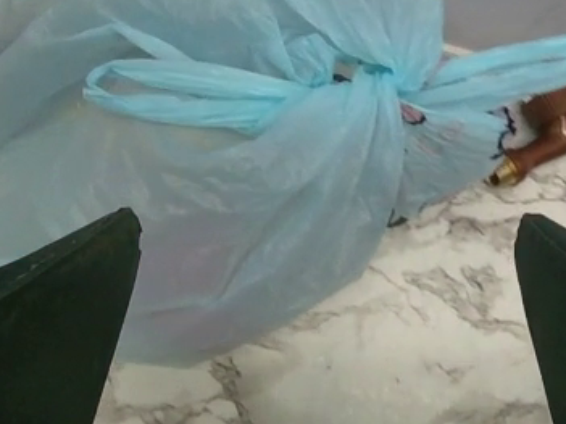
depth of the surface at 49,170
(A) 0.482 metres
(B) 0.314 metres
B

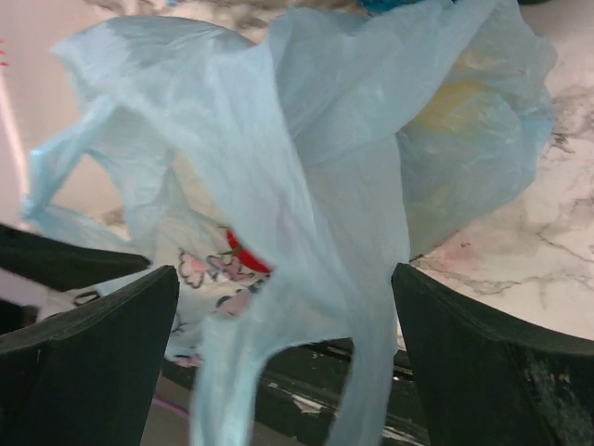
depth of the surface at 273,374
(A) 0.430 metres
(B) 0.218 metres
A

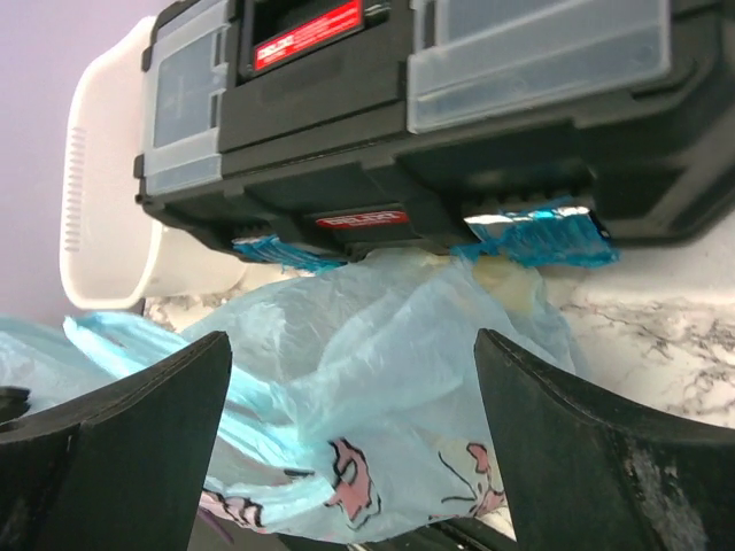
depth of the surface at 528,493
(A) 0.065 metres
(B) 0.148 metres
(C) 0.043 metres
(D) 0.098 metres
D

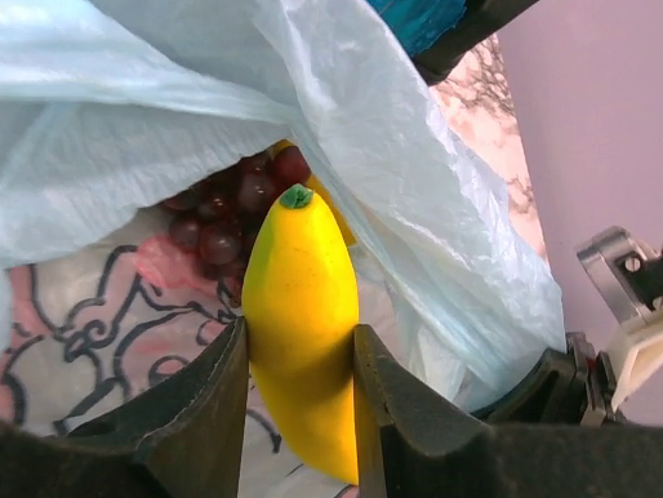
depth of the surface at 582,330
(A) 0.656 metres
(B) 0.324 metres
A

